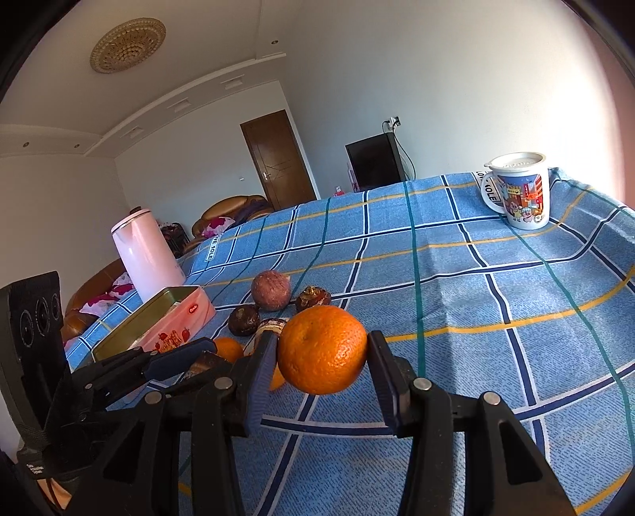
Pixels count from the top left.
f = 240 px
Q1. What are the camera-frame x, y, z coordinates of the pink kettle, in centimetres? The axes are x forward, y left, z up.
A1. (45.5, 40.2, 3.9)

